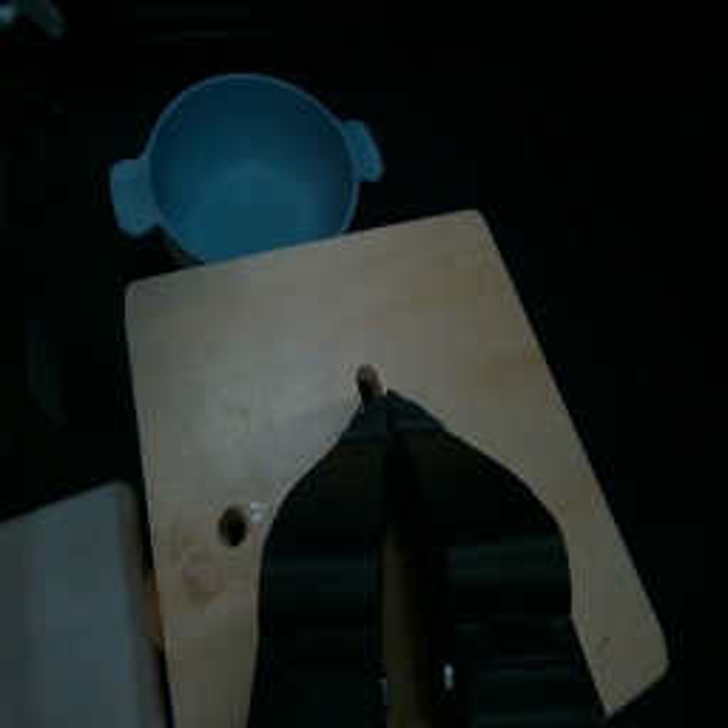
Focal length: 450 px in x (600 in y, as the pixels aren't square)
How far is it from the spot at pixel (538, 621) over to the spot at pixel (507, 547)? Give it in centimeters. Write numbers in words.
one centimetre
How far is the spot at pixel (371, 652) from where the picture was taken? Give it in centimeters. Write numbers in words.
seven centimetres
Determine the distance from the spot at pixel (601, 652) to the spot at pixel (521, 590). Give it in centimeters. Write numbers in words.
nine centimetres
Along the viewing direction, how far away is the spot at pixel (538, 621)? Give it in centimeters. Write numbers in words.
seven centimetres
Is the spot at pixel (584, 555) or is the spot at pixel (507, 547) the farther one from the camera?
the spot at pixel (584, 555)
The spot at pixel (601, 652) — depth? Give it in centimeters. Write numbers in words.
thirteen centimetres
